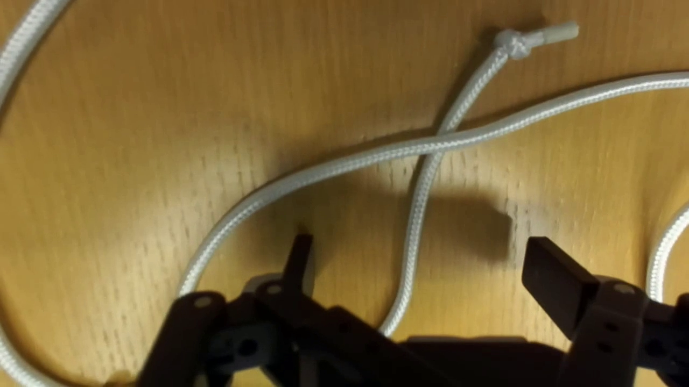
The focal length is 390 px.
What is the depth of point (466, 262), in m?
0.17
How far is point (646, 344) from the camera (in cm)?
11.3
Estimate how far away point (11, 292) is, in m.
0.15
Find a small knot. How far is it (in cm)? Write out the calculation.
Position in the image: (510, 41)
Edge pixels: (499, 33), (528, 55)
Size in pixels = √((528 − 499)² + (55 − 33)²) = 36 px
True size ≈ 1.3 cm
Depth = focal length × true size ÷ size in pixels = 390 × 1.3 ÷ 36 = 14.1 cm
